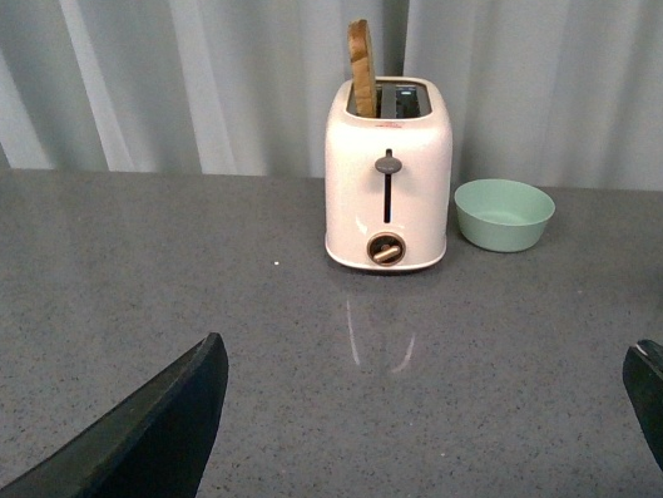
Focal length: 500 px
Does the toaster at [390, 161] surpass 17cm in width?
No.
